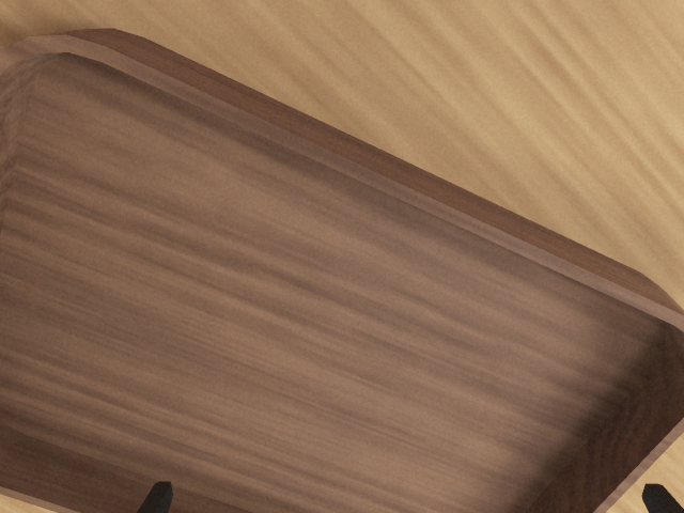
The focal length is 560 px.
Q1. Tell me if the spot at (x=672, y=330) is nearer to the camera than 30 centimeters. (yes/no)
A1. yes

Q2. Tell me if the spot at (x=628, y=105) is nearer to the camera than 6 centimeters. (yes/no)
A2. no

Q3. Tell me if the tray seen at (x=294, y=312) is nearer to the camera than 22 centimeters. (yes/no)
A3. yes

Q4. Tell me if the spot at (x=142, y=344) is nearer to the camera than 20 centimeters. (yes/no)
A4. yes

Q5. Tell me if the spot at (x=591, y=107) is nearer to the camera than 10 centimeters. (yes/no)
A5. no

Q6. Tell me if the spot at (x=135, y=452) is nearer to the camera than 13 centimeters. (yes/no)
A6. no

